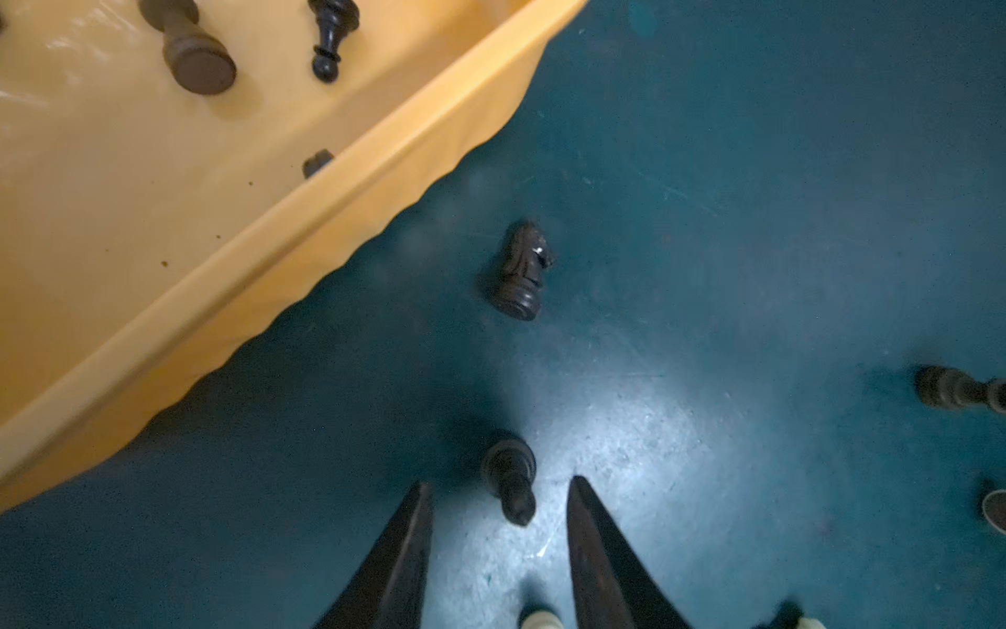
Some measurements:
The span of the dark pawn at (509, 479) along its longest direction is 26 mm.
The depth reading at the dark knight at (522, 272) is 115 mm.
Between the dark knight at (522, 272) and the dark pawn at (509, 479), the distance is 60 mm.
